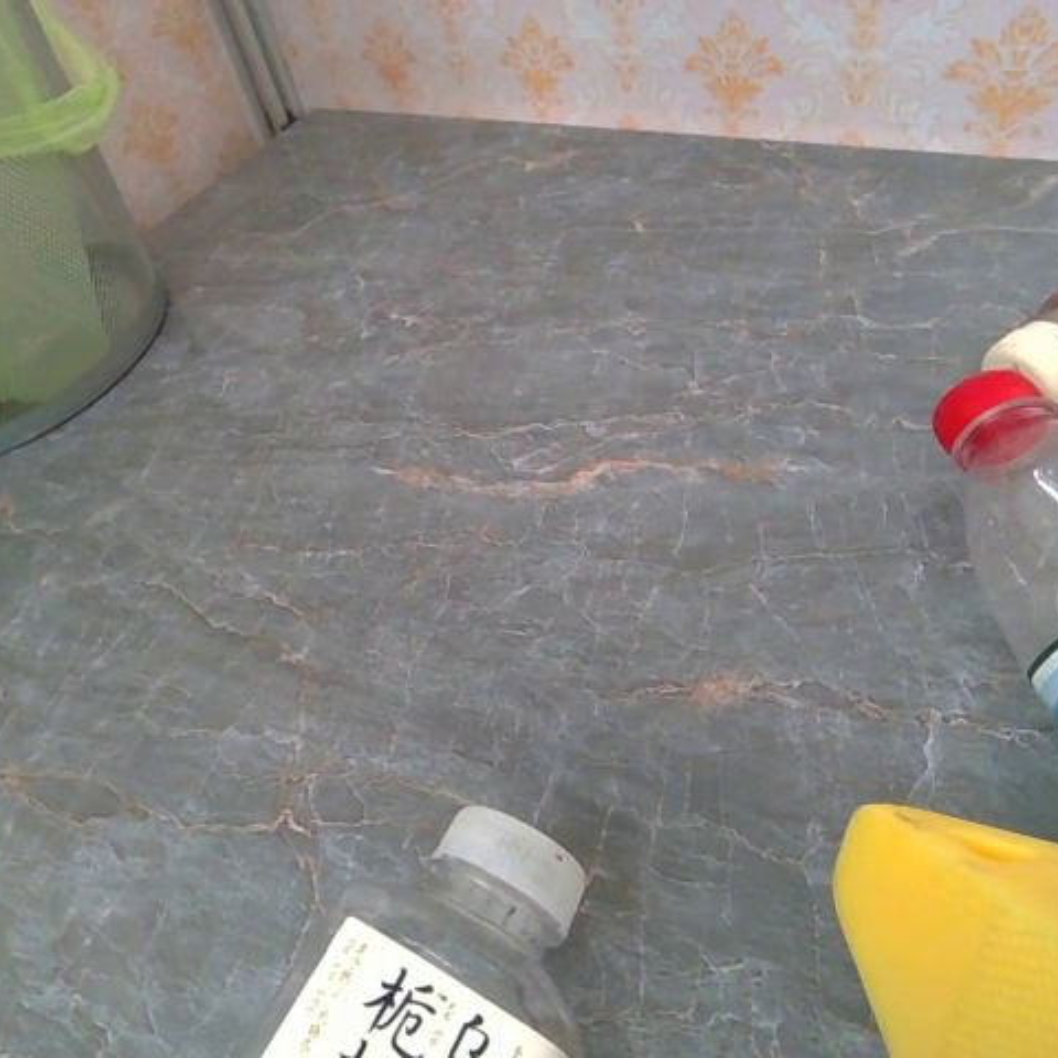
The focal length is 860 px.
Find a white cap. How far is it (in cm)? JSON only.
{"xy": [483, 838], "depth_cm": 22.6}
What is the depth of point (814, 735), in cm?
26.3
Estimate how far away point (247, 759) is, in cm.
31.5
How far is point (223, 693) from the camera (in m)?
0.339
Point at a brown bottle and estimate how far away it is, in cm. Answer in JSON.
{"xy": [1056, 347], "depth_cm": 29.9}
